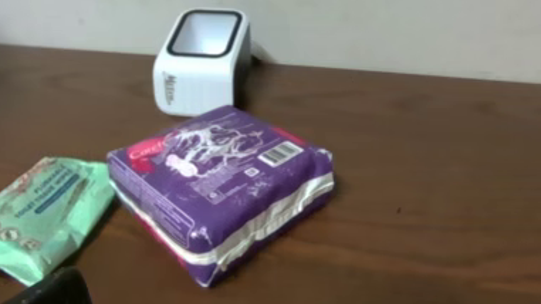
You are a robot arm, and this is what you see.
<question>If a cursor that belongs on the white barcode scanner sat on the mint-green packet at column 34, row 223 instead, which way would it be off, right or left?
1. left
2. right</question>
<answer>1.</answer>
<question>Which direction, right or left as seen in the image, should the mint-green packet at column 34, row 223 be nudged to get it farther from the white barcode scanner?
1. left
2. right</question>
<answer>1.</answer>
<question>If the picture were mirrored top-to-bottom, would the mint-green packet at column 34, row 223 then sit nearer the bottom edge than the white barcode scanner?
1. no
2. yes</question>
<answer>1.</answer>
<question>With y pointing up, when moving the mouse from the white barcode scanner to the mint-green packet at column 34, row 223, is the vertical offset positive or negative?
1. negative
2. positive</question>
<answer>1.</answer>
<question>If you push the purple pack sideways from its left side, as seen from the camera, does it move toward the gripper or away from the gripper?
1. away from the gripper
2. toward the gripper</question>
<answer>2.</answer>
